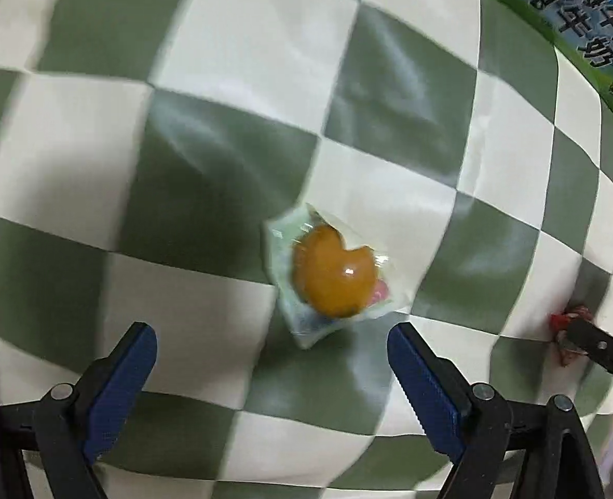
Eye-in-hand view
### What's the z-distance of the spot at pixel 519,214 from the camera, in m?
~0.159 meters

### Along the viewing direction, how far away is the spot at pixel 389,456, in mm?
~177 millimeters

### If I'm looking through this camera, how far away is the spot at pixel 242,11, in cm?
~11.3 centimeters

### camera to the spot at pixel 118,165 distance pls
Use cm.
~11.9 centimeters

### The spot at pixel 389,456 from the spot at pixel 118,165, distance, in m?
~0.230 meters

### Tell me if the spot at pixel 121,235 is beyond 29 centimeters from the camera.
nope

